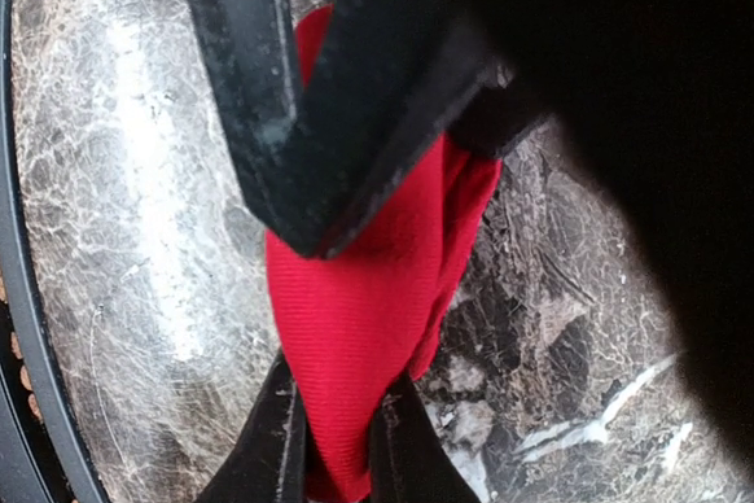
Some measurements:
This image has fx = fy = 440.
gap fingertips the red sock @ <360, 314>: 0.02 m
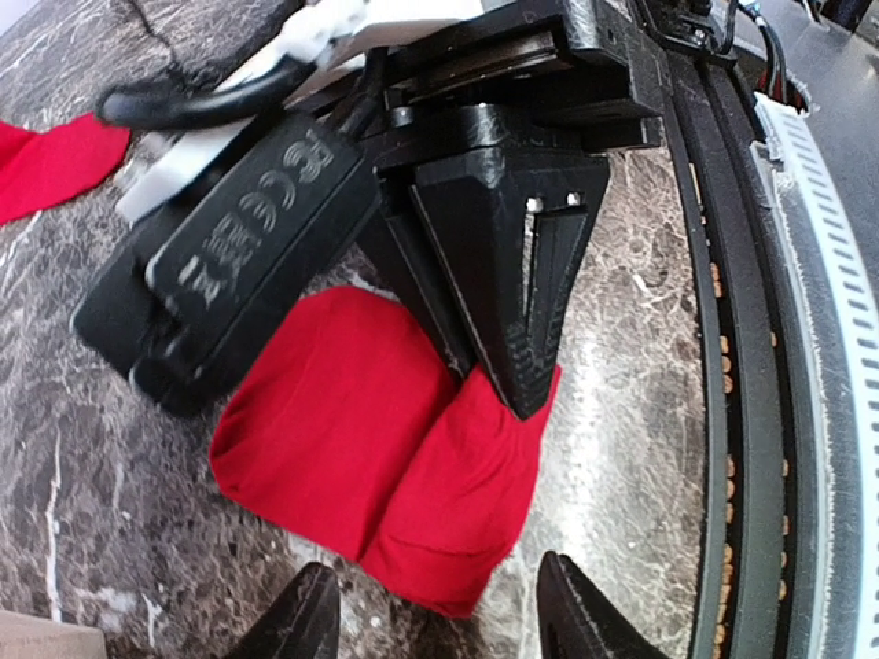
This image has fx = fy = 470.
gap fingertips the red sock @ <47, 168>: 0.30 m
